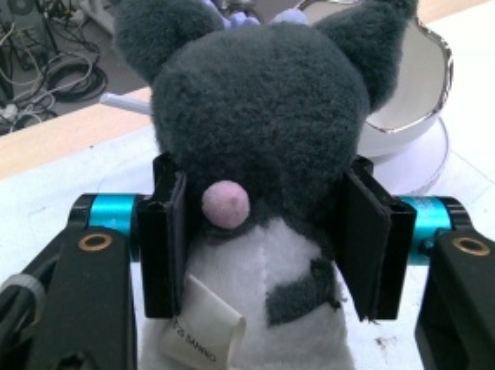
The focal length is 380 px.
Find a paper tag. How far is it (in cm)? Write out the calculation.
Position in the image: (202, 334)
Edge pixels: (179, 315), (239, 344)
Size in the image = sqrt((239 - 179)^2 + (344 - 315)^2) = 67 px
Real size ≈ 1.4 cm
Depth = focal length * real size / size in the image = 380 * 1.4 / 67 = 7.9 cm
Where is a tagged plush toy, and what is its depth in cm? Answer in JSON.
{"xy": [270, 91], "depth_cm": 8.1}
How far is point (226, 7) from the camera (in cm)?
158.1
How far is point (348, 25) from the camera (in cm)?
8.8
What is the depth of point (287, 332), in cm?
7.8
